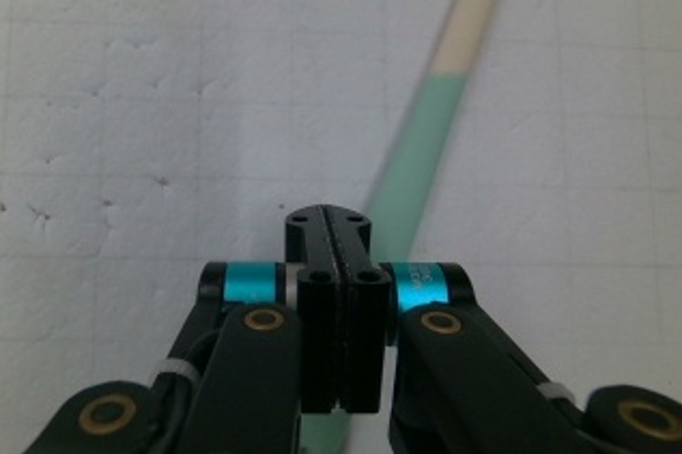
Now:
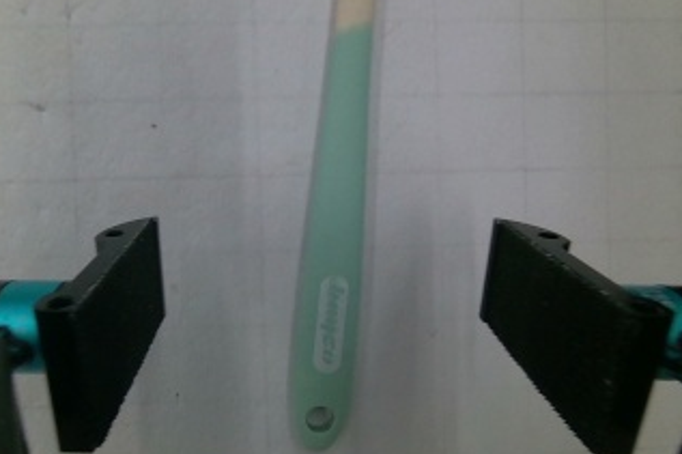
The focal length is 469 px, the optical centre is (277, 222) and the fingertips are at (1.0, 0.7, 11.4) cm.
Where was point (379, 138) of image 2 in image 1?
[509, 228]
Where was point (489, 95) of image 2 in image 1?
[617, 189]
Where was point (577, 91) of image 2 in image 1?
out of view
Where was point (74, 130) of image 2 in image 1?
[198, 206]
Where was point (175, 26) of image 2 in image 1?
[307, 107]
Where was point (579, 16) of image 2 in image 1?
out of view
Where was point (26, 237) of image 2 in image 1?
[139, 318]
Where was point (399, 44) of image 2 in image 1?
[527, 134]
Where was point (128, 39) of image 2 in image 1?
[259, 117]
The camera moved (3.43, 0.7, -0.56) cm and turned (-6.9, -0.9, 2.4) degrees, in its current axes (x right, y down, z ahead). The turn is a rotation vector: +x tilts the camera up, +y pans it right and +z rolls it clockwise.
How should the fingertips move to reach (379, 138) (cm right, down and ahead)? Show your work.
In image 1: (509, 228)
Lens distortion: small
With the camera's turn undone = (509, 228) rotated by (6.9, 0.9, -2.4) degrees = (519, 161)
Disparity in x = 519 - 379 = 140 px
Pixels from centre = 519 - 277 = 242 px
Depth = (focal length * move right - pixels from centre * move ahead) / disparity = (469 * 3.43 - 242 * (-0.56)) / 140 = (1608.67 - (-135.52)) / 140 = 1744.19 / 140 = 12.5 cm
Right of the camera = (x - centre x) * depth / focal length = (379 - 277) * 12.5 / 469 = 2.7 cm
Down from the camera = (y - centre y) * depth / focal length = (138 - 222) * 12.5 / 469 = -2.2 cm
Offset = (right, down, depth) - fingertips = (2.7, -2.2, 12.5) - (1.0, 0.7, 11.4) = (1.7, -2.9, 1.1) cm
If I closed now, would that point be between the fingertips? no
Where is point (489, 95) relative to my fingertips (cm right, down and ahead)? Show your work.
In image 1: (617, 189)
Lens distortion: small
With the camera's turn undone = (617, 189) rotated by (6.9, 0.9, -2.4) degrees = (632, 116)
Disparity in x = 632 - 489 = 143 px
Pixels from centre = 632 - 277 = 355 px
Depth = (focal length * move right - pixels from centre * move ahead) / disparity = (469 * 3.43 - 355 * (-0.56)) / 143 = (1608.67 - (-198.8)) / 143 = 1807.47 / 143 = 12.6 cm
Right of the camera = (x - centre x) * depth / focal length = (489 - 277) * 12.6 / 469 = 5.7 cm
Down from the camera = (y - centre y) * depth / focal length = (95 - 222) * 12.6 / 469 = -3.4 cm
Offset = (right, down, depth) - fingertips = (5.7, -3.4, 12.6) - (1.0, 0.7, 11.4) = (4.7, -4.1, 1.2) cm
If I closed now, would that point be between the fingertips? no
